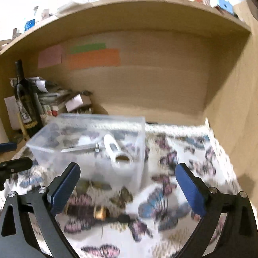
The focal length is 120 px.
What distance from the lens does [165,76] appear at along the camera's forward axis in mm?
368

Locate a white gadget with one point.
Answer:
(116, 150)

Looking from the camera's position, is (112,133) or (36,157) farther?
(112,133)

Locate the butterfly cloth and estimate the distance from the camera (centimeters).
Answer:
[180, 159], 27.7 centimeters

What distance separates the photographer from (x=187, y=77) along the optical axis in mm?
354

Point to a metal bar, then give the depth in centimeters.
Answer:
[80, 148], 29.4 centimeters

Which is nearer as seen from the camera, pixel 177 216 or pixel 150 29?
pixel 177 216

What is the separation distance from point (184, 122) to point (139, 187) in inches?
12.93

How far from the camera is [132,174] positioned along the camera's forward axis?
0.190 meters

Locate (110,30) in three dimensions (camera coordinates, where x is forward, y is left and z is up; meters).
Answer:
(0.299, 0.060, 0.320)

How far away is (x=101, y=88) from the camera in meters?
0.423

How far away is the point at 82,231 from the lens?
0.132 meters

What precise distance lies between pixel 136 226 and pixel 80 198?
113 millimetres

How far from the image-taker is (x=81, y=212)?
16.4 centimetres

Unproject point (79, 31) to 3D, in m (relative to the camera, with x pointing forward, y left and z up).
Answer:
(0.263, 0.152, 0.303)

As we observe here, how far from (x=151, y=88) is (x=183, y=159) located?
0.253 meters

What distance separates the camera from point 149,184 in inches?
8.77

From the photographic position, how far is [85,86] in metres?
0.425

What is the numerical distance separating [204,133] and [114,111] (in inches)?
13.12

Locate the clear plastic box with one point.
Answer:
[90,150]
